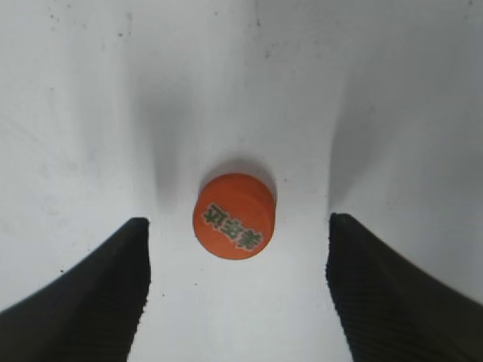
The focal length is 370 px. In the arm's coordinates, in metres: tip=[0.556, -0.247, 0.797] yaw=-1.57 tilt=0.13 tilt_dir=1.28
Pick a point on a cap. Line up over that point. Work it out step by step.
Cap: pixel (235, 216)
Spot straight below the gripper: (241, 235)
Offset right in the image ≈ -0.002 m
Offset up in the image ≈ 0.007 m
Image right, in the arm's axes = (cos(yaw), sin(yaw)) = (cos(-1.57), sin(-1.57)) = (0.001, -1.000)
Image up, in the arm's axes = (-sin(yaw), cos(yaw)) = (1.000, 0.001)
Move = offset right * image right + offset up * image up = -0.002 * (0.001, -1.000) + 0.007 * (1.000, 0.001) = (0.007, 0.002) m
New position = tip + move = (0.556, -0.247) + (0.007, 0.002) = (0.563, -0.245) m
Length of the move = sqrt(0.007^2 + 0.002^2) = 0.007 m
Lined up already (within 0.02 m)? 0.007 < 0.02, so yes
